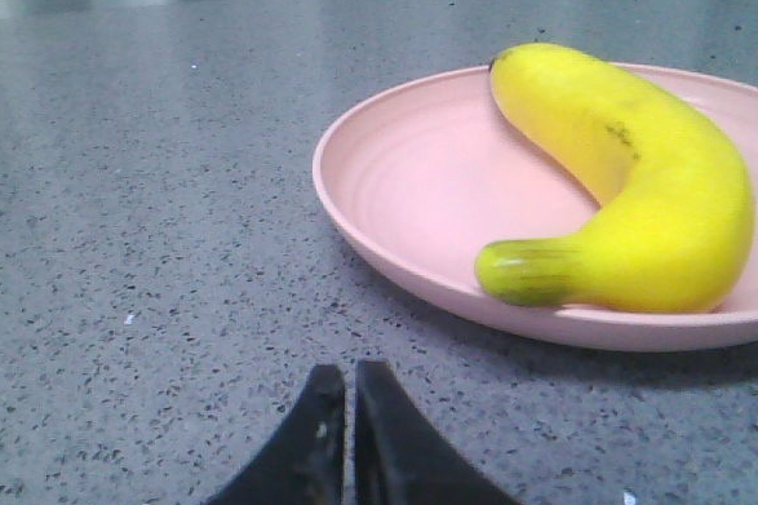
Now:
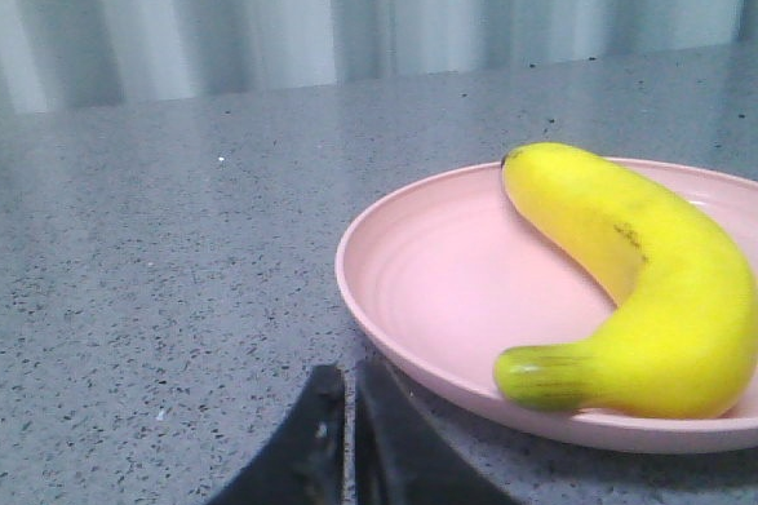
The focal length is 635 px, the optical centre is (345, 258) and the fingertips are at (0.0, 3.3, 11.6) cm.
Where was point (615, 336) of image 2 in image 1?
[603, 230]
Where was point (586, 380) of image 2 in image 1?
[572, 273]
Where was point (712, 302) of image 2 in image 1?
[706, 197]
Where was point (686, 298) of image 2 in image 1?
[679, 193]
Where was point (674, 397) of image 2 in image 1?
[663, 291]
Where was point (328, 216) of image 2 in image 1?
[307, 124]
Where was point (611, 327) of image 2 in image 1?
[599, 222]
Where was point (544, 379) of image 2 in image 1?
[527, 272]
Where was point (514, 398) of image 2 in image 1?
[495, 292]
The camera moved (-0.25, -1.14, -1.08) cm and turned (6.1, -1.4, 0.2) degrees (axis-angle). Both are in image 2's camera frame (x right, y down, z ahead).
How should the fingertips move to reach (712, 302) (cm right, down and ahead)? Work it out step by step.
Match in image 1: (706, 197)
Lens distortion: small
Corrected for the turn = (706, 197) rotated by (-6.1, 1.4, -0.2) degrees = (725, 263)
Parallax in y = 263 - 302 = -39 px
Pixels from centre = 263 - 258 = 5 px
Depth = (focal length × move down - pixels from centre × move ahead) / parallax = (635 × (-1.14) - 5 × (-1.08)) / (-39) = (-723.9 - (-5.4)) / (-39) = -718.5 / (-39) = 18.4 cm
Right of the camera = (x - centre x) × depth / focal length = (712 - 345) × 18.4 / 635 = 10.6 cm
Down from the camera = (y - centre y) × depth / focal length = (302 - 258) × 18.4 / 635 = 1.3 cm
From the fingertips = (right, down, depth) - fingertips = (10.6, 1.3, 18.4) - (0.0, 3.3, 11.6) = (10.6, -2.0, 6.8) cm
Between the fingers? no
